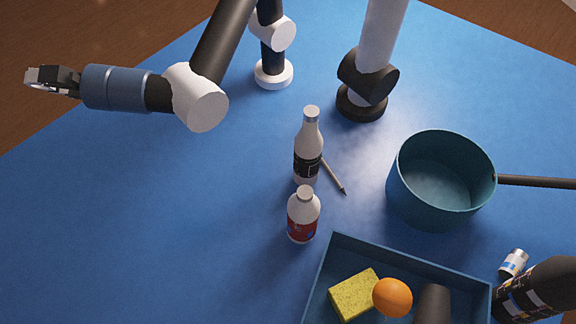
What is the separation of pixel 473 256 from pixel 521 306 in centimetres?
15.4

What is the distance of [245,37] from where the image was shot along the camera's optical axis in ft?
3.714

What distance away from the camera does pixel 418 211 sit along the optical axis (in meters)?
0.730

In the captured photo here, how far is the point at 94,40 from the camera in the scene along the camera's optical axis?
2.384 metres

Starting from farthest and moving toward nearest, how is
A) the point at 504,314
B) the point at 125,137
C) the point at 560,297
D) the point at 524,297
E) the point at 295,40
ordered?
1. the point at 295,40
2. the point at 125,137
3. the point at 504,314
4. the point at 524,297
5. the point at 560,297

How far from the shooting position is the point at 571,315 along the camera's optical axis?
1471 millimetres

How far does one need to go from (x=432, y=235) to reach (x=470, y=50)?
2.120ft

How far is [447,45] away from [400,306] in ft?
2.776

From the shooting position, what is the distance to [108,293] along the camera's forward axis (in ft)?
2.319

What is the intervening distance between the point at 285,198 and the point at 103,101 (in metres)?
0.420

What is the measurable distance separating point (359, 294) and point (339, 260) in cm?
9.0

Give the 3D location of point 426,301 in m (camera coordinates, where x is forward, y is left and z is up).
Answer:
(0.649, -0.248, -0.249)

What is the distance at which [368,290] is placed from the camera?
2.206ft

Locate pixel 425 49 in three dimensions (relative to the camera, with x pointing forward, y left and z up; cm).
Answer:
(110.6, -41.9, 34.2)

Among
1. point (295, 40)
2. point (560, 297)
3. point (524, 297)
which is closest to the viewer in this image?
point (560, 297)

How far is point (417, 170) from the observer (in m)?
0.863

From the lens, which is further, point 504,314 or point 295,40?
point 295,40

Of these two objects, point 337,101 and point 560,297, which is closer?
point 560,297

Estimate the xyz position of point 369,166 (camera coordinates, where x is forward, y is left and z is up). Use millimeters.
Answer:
(872, -197, -12)

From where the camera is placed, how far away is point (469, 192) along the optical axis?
82.7 centimetres

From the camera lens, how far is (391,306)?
23.67 inches

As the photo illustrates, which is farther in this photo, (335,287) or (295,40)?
(295,40)

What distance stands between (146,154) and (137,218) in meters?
0.172
